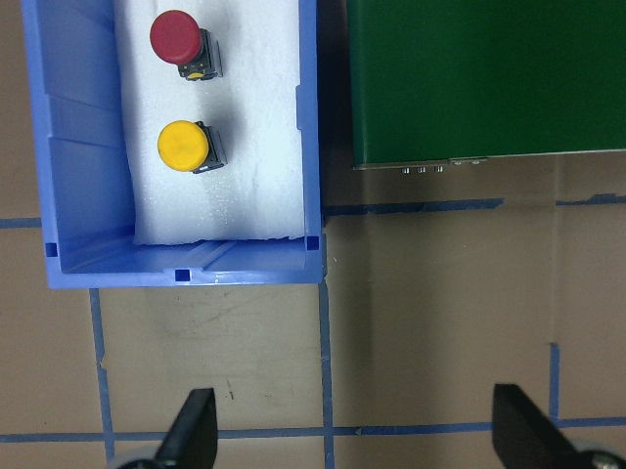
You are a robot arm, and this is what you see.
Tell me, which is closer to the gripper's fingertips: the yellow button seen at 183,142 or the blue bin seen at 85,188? The yellow button.
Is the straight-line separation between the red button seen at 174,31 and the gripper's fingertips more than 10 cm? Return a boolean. True
